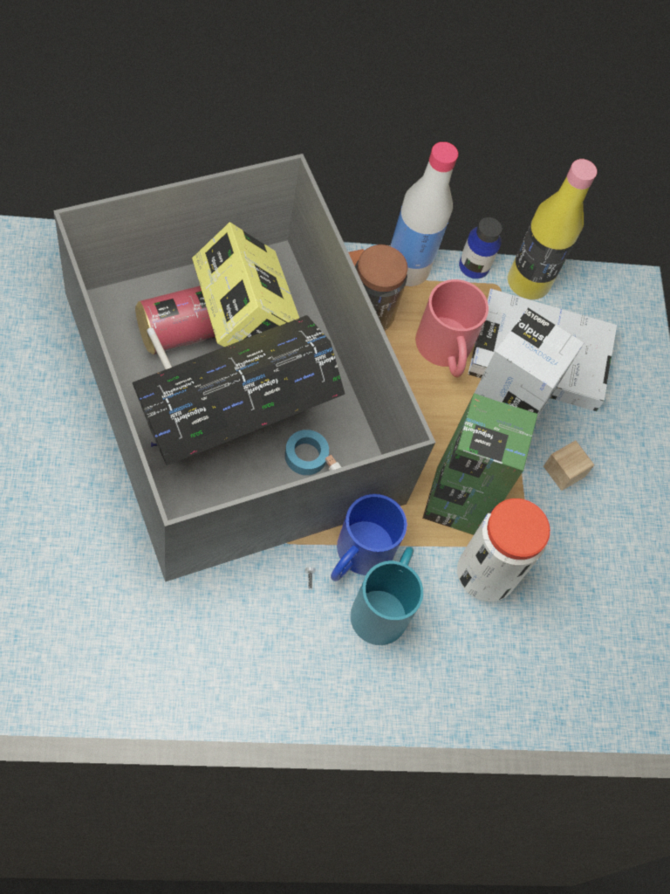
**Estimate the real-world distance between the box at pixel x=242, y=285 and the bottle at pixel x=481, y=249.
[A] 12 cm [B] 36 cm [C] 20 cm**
B

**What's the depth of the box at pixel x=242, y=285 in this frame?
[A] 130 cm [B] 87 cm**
A

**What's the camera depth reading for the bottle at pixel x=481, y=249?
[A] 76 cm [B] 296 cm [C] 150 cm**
C

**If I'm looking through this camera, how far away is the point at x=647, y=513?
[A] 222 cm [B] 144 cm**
B

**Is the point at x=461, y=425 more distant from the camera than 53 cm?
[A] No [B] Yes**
B

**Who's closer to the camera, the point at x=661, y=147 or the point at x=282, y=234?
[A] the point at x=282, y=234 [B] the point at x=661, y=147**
A

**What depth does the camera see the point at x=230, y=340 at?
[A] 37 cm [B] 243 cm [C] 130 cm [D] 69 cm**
C

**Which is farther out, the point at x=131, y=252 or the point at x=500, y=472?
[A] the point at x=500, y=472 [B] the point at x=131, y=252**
B

